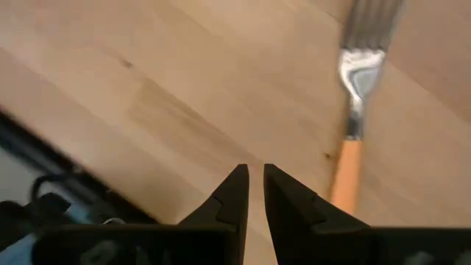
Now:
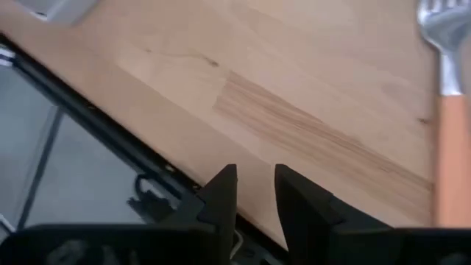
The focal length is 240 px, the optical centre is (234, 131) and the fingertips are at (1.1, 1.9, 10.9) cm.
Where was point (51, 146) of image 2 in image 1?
out of view
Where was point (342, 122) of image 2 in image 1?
[256, 146]
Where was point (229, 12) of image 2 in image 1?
[150, 6]
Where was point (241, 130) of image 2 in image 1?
[155, 140]
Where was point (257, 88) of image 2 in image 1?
[175, 100]
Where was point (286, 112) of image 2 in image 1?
[202, 129]
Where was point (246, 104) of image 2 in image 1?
[163, 114]
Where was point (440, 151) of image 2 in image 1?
[336, 184]
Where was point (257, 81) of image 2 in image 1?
[176, 92]
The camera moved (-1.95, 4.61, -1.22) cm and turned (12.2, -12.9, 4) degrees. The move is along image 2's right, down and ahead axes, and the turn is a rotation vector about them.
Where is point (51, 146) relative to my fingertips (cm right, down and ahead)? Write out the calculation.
Same point in image 1: out of view, so can't triangulate
Estimated depth ~ 26.4 cm
Right of the camera ~ -20.4 cm
Down from the camera ~ 1.7 cm
Offset = (right, down, depth) - fingertips = (-20.4, 1.7, 26.4) - (1.1, 1.9, 10.9) = (-21.5, -0.2, 15.5) cm
Between the fingers? no
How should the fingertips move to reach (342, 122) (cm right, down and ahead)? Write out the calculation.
Same point in image 1: (256, 146)
Lens distortion: small
With the camera's turn undone = (256, 146) rotated by (-12.2, 12.9, -4) degrees = (318, 197)
Shift in y = 197 - 122 = 75 px
Pixels from centre = 197 - 131 = 66 px
Depth = (focal length * move down - pixels from centre * move ahead) / shift = (240 * 4.61 - 66 * (-1.22)) / 75 = (1106.4 - (-80.52)) / 75 = 1186.92 / 75 = 15.8 cm
Right of the camera = (x - centre x) * depth / focal length = (342 - 234) * 15.8 / 240 = 7.1 cm
Down from the camera = (y - centre y) * depth / focal length = (122 - 131) * 15.8 / 240 = -0.6 cm
Offset = (right, down, depth) - fingertips = (7.1, -0.6, 15.8) - (1.1, 1.9, 10.9) = (6.0, -2.5, 4.9) cm
Between the fingers? no
